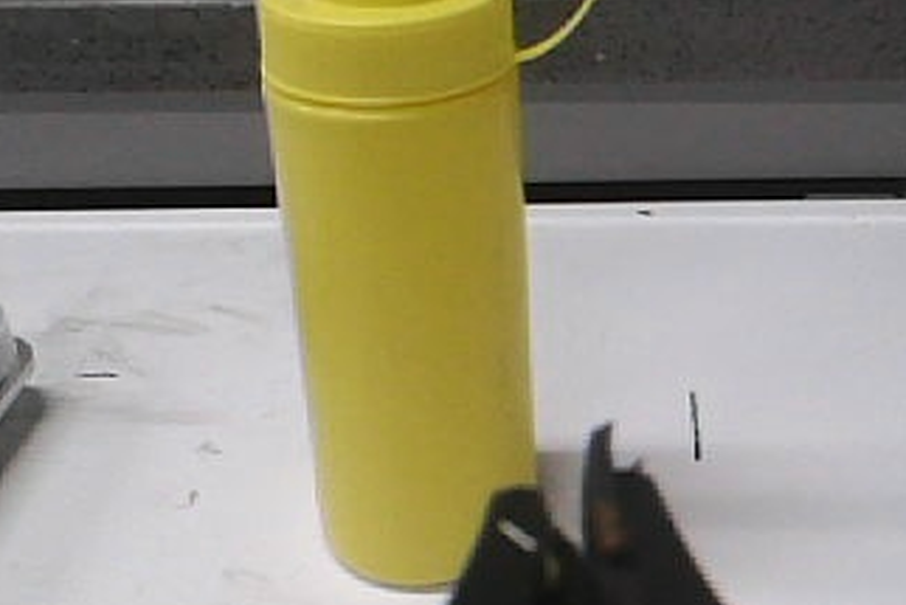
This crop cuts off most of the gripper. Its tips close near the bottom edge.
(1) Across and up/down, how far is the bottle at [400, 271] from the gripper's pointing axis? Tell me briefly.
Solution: The gripper should go 4.1 centimeters left and 6.1 centimeters down.
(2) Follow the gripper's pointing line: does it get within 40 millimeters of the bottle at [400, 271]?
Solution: No.
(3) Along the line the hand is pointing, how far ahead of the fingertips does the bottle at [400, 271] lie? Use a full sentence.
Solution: The along-axis distance from the fingertips to the bottle at [400, 271] works out to 21.0 centimeters.
